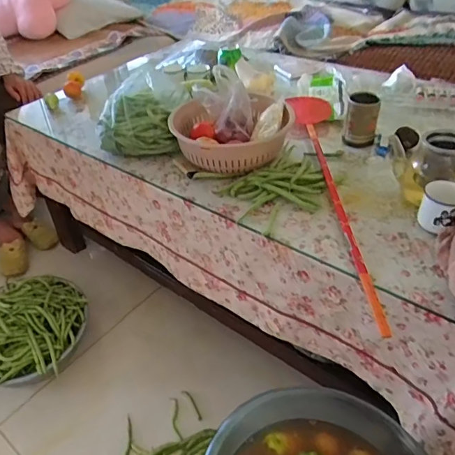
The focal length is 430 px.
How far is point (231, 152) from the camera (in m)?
0.822
